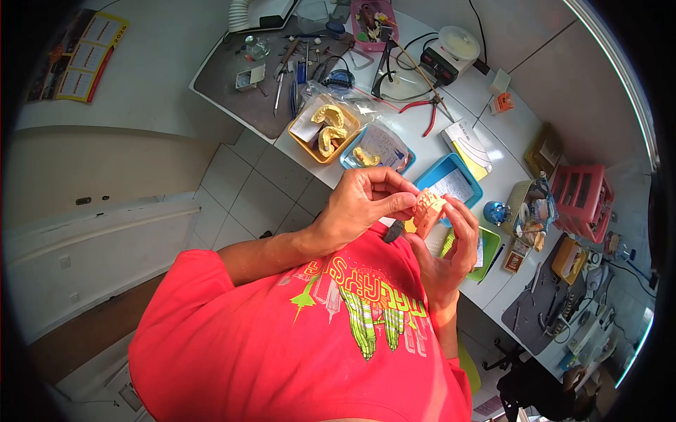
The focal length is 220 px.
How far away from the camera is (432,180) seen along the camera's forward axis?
47.3cm

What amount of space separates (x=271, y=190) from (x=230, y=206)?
36.3cm

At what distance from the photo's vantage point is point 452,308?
28.6cm

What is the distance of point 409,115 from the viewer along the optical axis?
1.540 feet

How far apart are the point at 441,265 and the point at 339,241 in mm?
133

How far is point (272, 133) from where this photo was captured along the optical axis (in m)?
0.550

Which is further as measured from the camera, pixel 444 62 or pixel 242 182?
pixel 242 182

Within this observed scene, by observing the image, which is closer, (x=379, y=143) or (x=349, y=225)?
(x=349, y=225)

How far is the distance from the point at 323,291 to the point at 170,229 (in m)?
1.714

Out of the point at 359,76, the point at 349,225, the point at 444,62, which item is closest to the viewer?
the point at 349,225

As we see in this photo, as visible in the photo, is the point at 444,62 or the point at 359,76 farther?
the point at 359,76

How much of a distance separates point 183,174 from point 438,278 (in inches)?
71.71

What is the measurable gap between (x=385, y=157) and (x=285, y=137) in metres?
0.273

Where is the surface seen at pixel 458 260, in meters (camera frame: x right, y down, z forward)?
(0.143, 0.047, 0.218)

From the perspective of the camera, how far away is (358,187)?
243mm

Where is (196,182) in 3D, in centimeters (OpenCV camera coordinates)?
(-114.1, -31.2, 150.5)

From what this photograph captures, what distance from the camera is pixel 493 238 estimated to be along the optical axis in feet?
1.524

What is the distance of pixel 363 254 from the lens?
0.332 metres

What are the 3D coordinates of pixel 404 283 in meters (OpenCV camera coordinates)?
(0.112, 0.102, 0.325)

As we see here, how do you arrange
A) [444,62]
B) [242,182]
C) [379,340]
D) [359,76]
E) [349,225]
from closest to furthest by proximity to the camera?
[379,340]
[349,225]
[444,62]
[359,76]
[242,182]

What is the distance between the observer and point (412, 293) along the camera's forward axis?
31.6 centimetres

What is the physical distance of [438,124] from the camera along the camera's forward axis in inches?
18.16

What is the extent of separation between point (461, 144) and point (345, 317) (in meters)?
0.465
